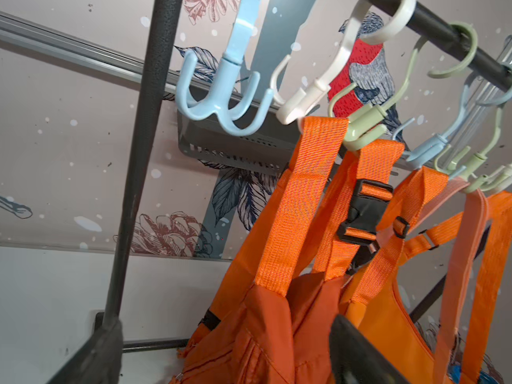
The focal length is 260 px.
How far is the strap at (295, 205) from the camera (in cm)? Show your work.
Real size ≈ 17.8 cm
Edges: (265, 287), (328, 118)
Apparent size = √((328 − 265)² + (287 − 118)²) = 180 px
Distance = focal length × real size / apparent size = 260 × 17.8 / 180 = 25.7 cm
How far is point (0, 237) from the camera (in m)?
0.584
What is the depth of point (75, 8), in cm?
43.8
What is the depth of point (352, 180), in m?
0.273
